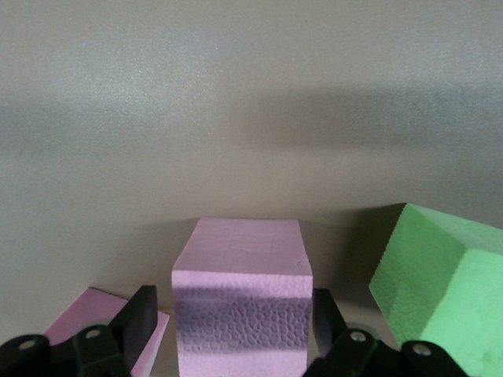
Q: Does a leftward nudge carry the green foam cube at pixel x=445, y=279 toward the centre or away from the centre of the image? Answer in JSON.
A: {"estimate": "toward the centre"}
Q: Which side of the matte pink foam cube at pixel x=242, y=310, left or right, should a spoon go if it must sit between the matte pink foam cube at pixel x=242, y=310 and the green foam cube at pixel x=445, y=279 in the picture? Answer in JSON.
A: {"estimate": "right"}
